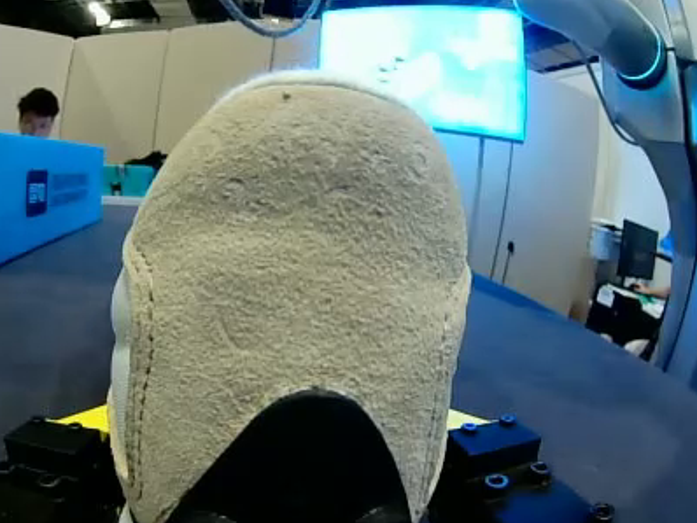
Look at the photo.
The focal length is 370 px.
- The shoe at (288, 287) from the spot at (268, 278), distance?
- 0.4 centimeters
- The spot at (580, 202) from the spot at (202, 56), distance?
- 290.1 centimeters
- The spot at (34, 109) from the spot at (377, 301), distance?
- 175.4 centimeters
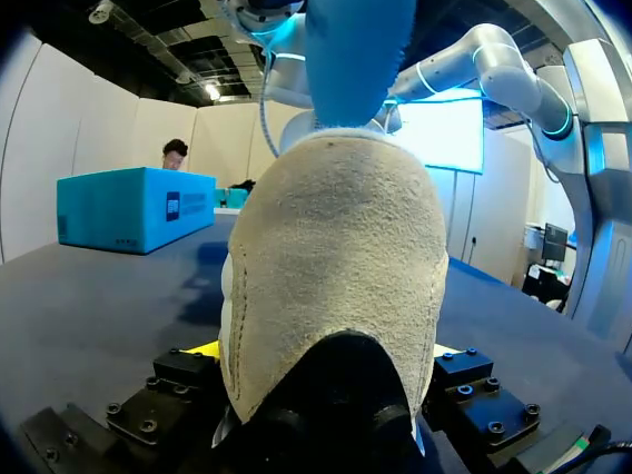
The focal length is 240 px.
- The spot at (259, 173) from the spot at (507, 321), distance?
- 247.5 centimeters
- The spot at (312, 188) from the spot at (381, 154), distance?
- 2.7 centimeters
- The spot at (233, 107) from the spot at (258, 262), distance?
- 288.5 centimeters
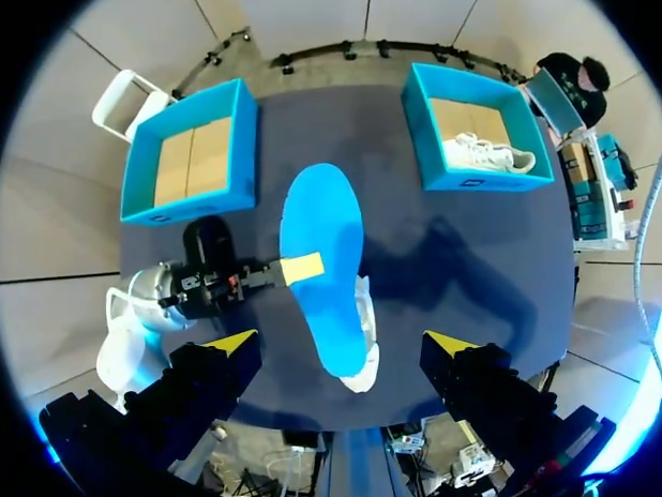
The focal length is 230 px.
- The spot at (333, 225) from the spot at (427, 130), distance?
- 35.1 centimeters
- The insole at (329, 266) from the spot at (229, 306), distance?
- 11.8 centimeters
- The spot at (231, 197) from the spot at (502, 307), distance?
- 73.9 centimeters
